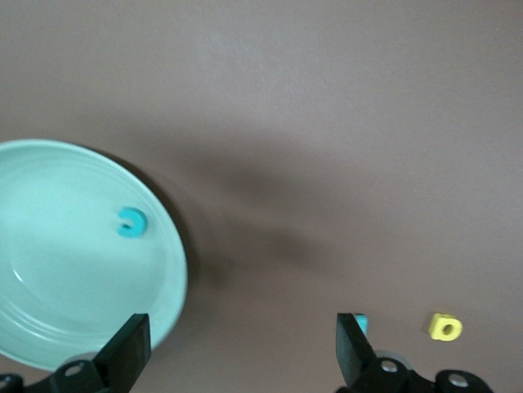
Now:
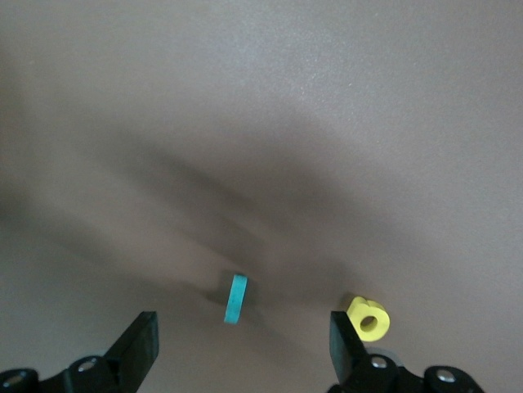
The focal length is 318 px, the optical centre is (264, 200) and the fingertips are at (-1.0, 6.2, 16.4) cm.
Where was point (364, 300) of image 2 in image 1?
[441, 315]
